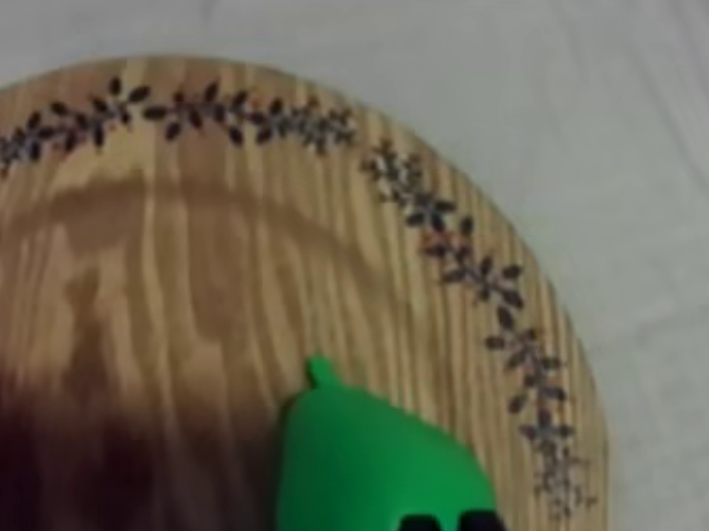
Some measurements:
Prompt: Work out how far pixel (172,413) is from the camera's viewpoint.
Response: Looks like 0.281 m.

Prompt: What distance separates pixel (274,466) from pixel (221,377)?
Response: Best guess: 0.037 m.

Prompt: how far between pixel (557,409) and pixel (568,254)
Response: The distance is about 0.067 m.

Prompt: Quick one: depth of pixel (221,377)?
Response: Looks like 0.287 m.

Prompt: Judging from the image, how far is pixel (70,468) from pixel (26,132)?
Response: About 0.130 m apart.

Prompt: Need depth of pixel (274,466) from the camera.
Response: It's roughly 0.279 m from the lens.

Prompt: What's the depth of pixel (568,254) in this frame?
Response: About 0.320 m from the camera.

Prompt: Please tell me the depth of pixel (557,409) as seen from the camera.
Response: About 0.286 m.

